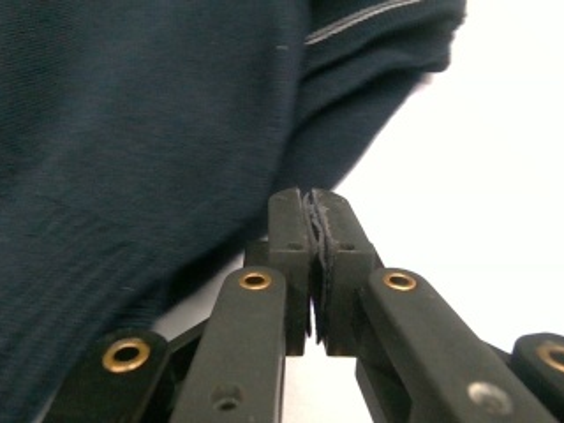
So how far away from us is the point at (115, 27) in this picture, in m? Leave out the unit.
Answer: 0.178
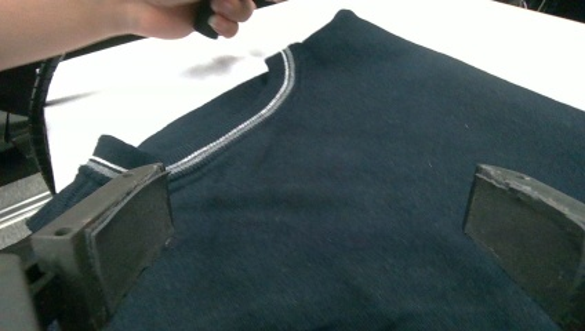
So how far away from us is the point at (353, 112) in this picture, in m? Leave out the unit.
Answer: 0.226
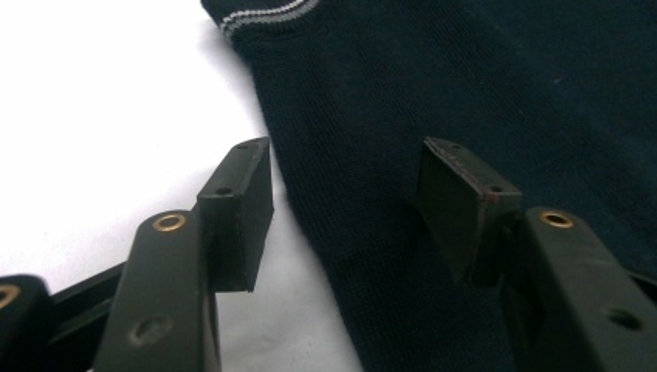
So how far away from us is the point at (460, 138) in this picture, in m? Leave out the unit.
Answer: 0.138
